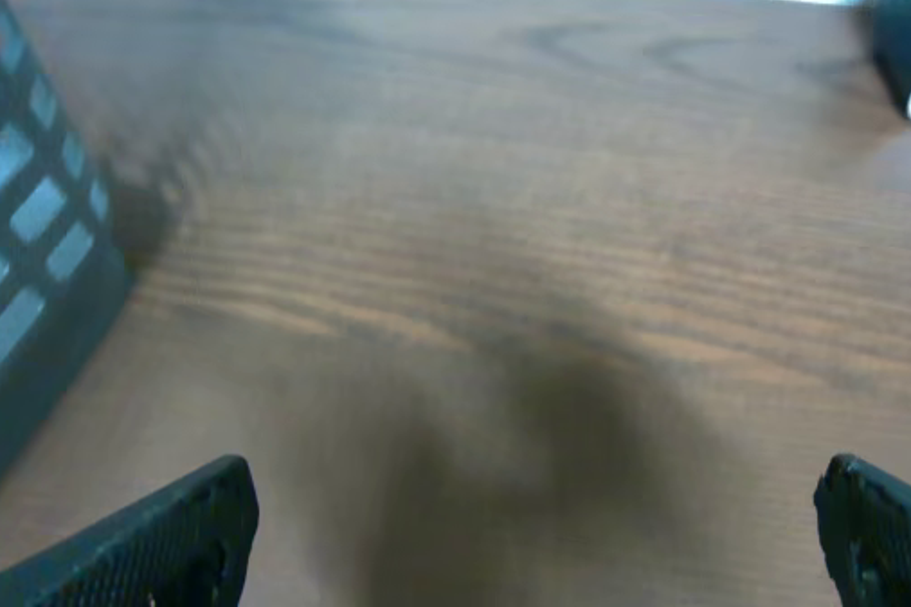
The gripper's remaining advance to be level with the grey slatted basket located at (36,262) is 4.5 inches.
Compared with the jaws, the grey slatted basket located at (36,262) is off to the left.
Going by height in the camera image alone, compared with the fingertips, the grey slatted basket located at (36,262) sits higher.
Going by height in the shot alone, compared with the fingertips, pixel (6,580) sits lower.
